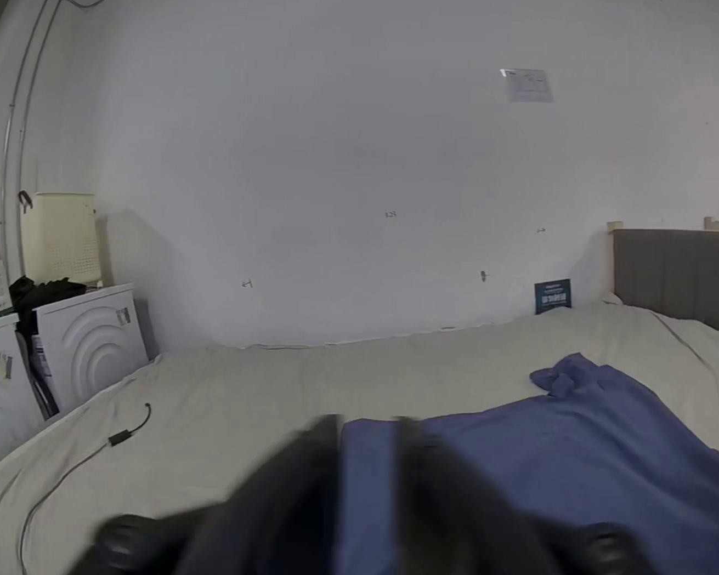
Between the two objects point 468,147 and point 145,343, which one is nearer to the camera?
point 468,147

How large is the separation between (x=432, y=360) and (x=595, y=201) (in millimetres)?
1008

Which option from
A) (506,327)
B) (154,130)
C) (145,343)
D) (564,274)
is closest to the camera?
(506,327)

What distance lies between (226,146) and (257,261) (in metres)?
0.537

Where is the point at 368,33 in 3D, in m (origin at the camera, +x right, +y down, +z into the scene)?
(0.027, -1.091, 1.052)

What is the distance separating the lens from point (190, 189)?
4.136 ft

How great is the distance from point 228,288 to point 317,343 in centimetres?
46.4

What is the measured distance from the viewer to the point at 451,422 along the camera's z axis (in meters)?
0.544

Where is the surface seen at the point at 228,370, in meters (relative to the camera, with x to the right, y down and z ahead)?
(-0.436, 0.277, 0.960)

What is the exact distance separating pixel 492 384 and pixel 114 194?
1920 mm

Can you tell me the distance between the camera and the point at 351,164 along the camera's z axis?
1163mm

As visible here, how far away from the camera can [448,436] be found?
50.4 centimetres

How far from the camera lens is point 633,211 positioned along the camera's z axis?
3.382ft

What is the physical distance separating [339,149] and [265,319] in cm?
77.1

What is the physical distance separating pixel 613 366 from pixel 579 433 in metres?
0.295

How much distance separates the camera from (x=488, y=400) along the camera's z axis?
59.8 cm

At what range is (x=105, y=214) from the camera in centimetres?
135.1

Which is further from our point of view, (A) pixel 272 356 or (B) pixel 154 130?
(B) pixel 154 130

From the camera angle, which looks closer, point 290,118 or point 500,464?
point 500,464

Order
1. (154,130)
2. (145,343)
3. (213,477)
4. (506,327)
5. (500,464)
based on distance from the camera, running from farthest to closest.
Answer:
(145,343) > (154,130) > (506,327) > (213,477) > (500,464)

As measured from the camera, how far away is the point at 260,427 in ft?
2.004

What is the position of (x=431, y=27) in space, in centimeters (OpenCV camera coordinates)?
(30.1, -112.2, 101.4)

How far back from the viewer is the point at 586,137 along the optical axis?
3.327 ft
